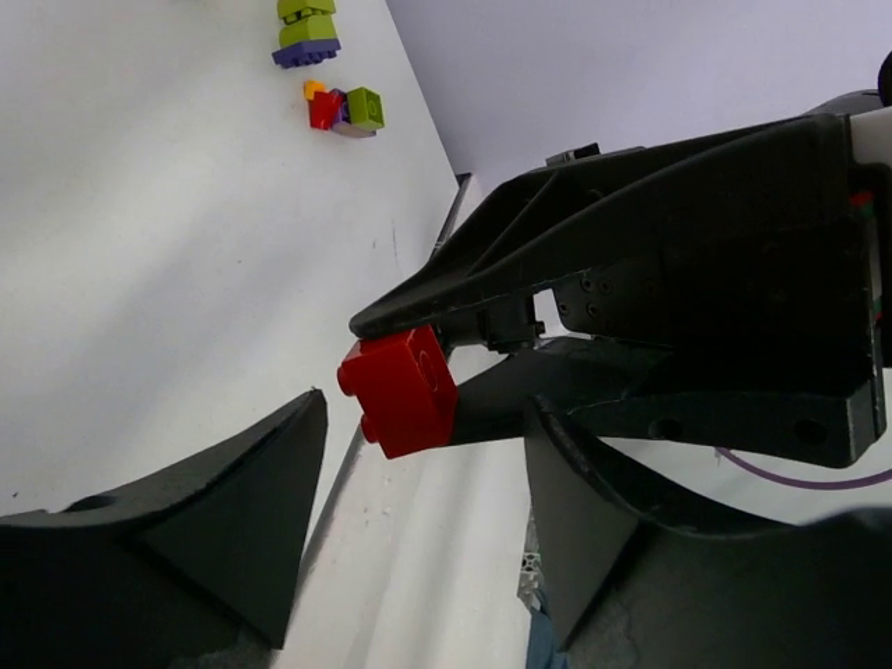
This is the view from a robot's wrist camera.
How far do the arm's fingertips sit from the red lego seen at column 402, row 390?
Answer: 7 mm
